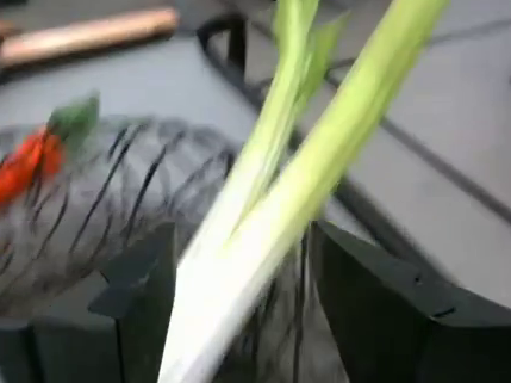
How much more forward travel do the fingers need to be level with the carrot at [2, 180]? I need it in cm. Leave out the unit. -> 22.9
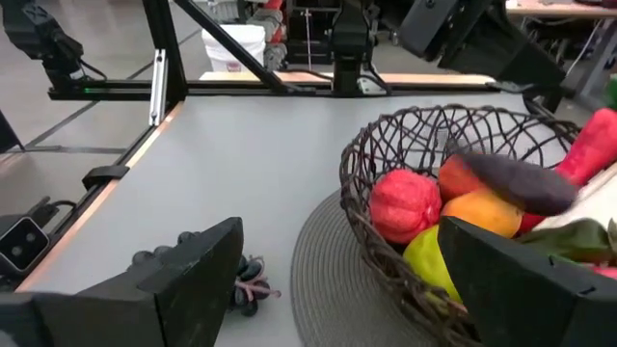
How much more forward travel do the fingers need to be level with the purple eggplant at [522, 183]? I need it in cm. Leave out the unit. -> 15.8
